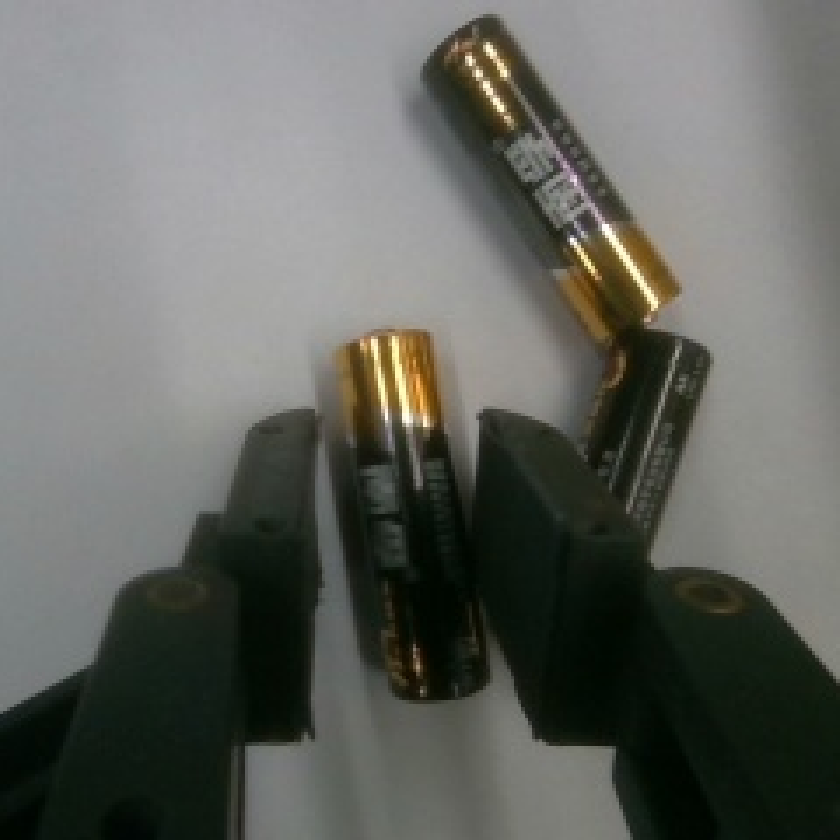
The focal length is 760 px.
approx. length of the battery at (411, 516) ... 5 centimetres
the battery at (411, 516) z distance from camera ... 10 centimetres
